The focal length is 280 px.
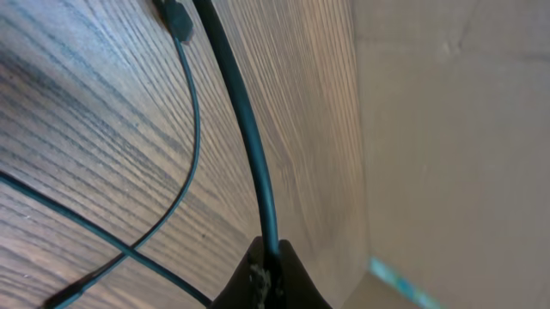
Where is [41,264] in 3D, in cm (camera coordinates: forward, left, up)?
(19.4, 16.5, -7.7)

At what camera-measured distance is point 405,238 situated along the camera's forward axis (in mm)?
605

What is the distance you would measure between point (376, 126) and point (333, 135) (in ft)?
0.275

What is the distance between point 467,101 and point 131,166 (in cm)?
35.1

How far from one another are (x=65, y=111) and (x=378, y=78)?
34.7 centimetres

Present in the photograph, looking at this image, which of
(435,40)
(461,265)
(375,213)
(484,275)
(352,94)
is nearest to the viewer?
(435,40)

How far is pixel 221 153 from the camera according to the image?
0.272m

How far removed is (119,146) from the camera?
0.202m

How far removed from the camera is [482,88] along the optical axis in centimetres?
29.4

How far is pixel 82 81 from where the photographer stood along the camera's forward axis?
0.565 ft

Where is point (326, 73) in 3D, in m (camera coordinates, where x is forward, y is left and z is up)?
(0.342, -0.063, 0.100)

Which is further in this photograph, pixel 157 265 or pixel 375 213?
pixel 375 213

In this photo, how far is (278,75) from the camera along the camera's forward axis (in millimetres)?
287

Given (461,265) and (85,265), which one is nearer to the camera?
(85,265)

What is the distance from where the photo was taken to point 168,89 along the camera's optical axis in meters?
0.212

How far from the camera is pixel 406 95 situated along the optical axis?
0.365 meters

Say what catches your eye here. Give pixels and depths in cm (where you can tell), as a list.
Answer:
- black cable (256,142)
- small dark plug (178,20): 19.3 cm
- thinner cable (196,121)
- wooden table (78,112): 17.7 cm
- plain beige wall (447,129): 35.6 cm

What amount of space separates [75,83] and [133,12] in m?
0.058
